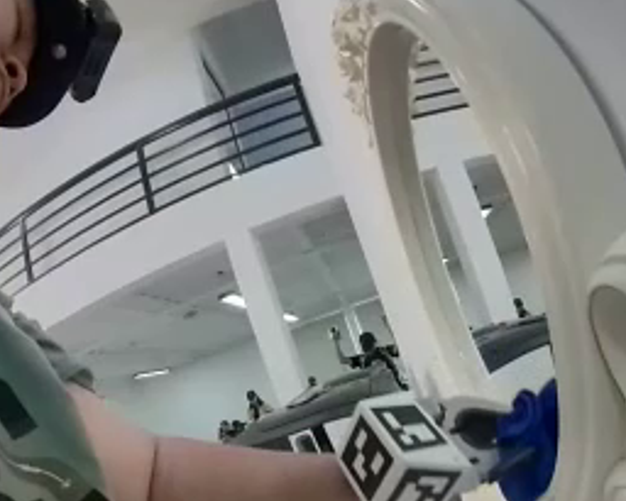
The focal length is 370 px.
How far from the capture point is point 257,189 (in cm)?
359.6

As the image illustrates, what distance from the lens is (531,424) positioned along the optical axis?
0.845 feet

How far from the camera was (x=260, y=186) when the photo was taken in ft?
11.81

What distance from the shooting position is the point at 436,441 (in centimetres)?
23.3

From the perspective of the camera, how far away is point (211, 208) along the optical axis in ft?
11.82

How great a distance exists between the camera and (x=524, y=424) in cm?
26.3

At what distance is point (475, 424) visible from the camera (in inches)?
11.18

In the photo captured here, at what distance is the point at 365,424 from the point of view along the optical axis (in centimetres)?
24.7

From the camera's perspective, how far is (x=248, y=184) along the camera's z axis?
362.2cm
